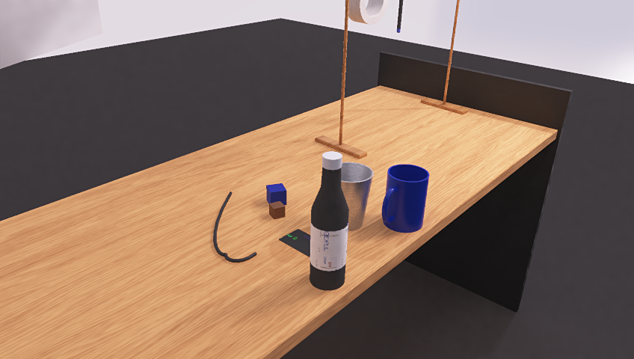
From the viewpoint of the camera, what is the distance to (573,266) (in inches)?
83.98

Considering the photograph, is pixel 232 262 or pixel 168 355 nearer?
pixel 168 355

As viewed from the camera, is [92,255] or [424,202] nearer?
[92,255]

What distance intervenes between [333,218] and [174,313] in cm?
28.6

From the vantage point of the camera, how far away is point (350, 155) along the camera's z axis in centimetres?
136.6

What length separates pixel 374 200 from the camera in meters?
1.153

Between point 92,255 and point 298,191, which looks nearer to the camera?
point 92,255

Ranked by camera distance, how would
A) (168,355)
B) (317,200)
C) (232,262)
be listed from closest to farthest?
1. (168,355)
2. (317,200)
3. (232,262)

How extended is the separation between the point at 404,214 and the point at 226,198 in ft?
1.243

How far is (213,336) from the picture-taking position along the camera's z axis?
2.537 feet

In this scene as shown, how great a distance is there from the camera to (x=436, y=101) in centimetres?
175.0

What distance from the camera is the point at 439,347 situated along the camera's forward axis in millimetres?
1713

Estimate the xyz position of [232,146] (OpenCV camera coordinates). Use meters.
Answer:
(-0.223, -0.088, 1.402)

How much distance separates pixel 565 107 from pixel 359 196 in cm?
87.2

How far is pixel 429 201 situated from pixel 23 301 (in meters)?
0.792

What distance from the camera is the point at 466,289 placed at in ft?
6.505

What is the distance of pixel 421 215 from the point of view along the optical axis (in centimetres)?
103.5

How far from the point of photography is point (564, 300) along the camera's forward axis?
1.942 metres

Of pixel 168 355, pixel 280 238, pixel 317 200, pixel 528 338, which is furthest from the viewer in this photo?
pixel 528 338

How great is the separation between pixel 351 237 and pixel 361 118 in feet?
2.208

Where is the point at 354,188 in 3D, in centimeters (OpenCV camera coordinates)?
(7.0, 1.6, 98.4)

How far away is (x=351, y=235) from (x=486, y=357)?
3.040ft

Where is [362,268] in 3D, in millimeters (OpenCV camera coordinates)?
(81, 157, 930)
